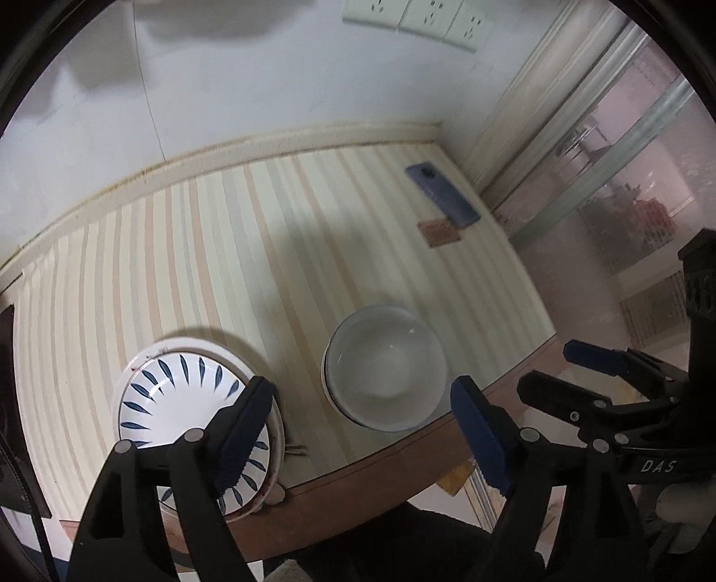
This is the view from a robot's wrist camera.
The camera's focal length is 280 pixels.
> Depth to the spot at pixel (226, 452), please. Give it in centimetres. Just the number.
7.0
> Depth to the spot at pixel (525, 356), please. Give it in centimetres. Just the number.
39.0
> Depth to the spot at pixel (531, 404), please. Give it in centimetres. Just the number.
11.6
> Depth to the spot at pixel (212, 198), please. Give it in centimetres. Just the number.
35.6
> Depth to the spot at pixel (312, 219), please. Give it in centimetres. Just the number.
38.1
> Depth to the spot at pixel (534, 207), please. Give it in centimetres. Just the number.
48.0
